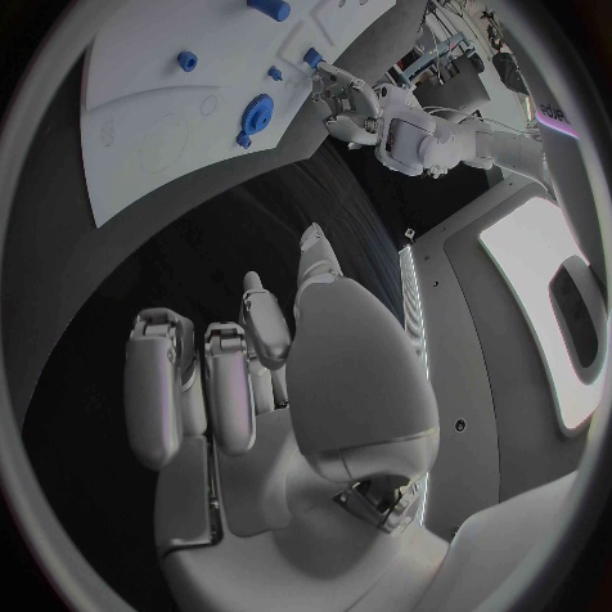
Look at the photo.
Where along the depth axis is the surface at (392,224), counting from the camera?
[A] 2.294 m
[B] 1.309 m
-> [A]
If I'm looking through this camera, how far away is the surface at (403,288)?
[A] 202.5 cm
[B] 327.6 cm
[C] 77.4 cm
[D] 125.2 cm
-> [A]
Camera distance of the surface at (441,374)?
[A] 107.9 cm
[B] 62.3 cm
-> [A]
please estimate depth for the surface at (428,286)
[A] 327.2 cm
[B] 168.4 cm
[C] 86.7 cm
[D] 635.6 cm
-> [B]
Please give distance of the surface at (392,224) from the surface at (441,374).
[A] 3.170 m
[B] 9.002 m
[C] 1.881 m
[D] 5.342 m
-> [C]
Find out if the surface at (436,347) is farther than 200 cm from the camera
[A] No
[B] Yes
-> [A]
